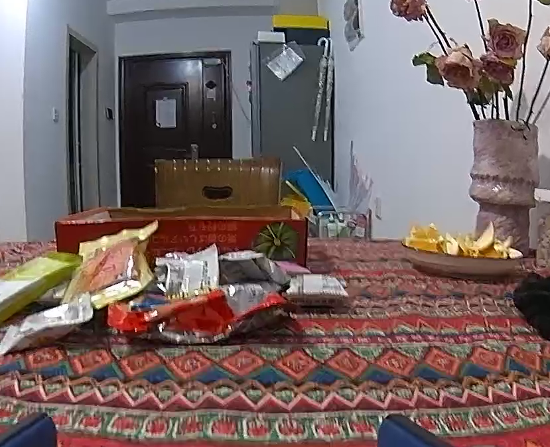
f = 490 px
how far away is the open red cardboard box at pixel <181, 231> from the camera in this shot
(in cm) Digits only.
58.9

Is the yellow-orange packet at pixel <115, 263> in excess of 80 cm from the lens? (yes/no)
No

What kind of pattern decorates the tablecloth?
Geometric bands with zigzags and diamonds

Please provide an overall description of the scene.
A table covered with a colourful cloth holds a pile of packets in front of an open red box. To the right are a bowl of yellow pieces and a vase of pink flowers. Behind the table are a chair, a dark door and a tall grey cabinet or appliance.

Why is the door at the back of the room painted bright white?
It is not white; it is dark brown.

How far is the yellow-orange packet at pixel <115, 263> away from point <353, 352>, in cm? Digits only.
23.5

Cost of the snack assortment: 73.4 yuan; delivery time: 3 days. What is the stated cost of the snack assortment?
The snack assortment costs 73.4 yuan.

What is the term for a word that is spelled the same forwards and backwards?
Such a word is called a palindrome.

